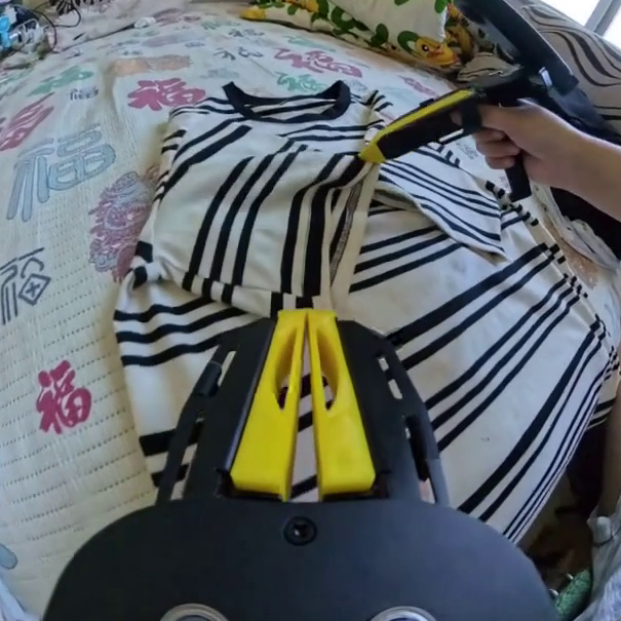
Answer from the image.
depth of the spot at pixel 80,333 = 17.5 cm
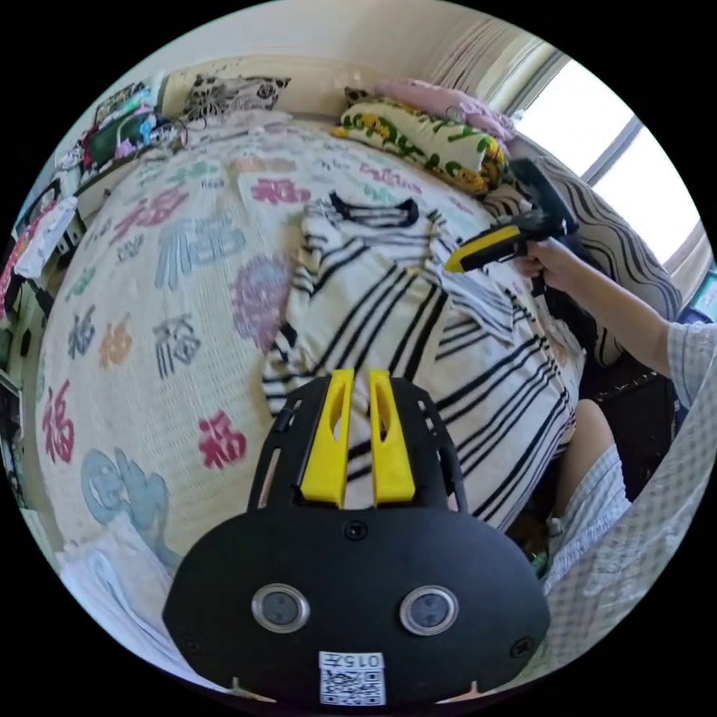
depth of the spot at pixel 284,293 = 23.7 cm
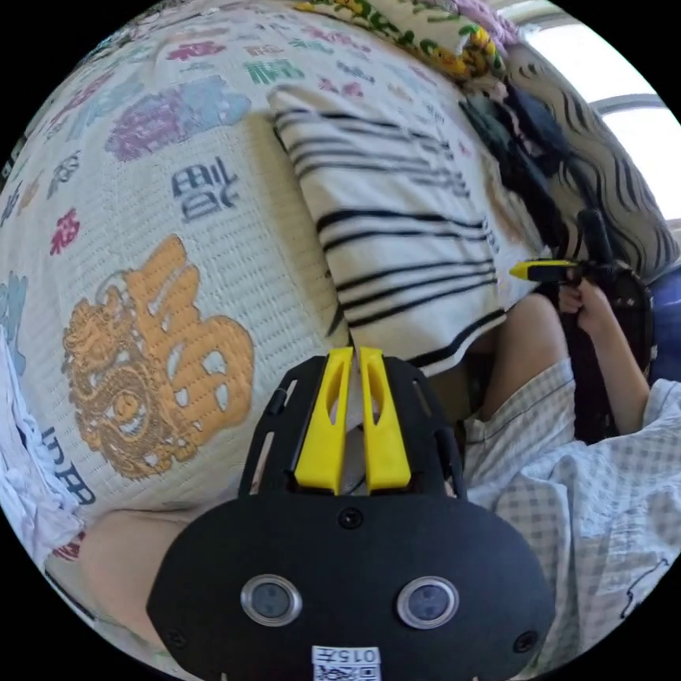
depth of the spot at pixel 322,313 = 20.5 cm
